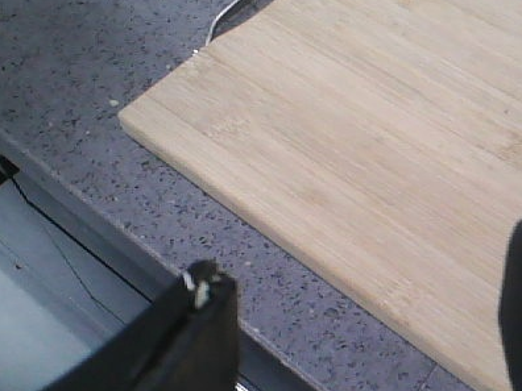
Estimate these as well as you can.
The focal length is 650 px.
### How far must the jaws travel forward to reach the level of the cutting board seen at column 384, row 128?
roughly 24.5 centimetres

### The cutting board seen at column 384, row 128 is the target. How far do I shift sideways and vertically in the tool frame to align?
right: 1.3 centimetres and down: 5.9 centimetres

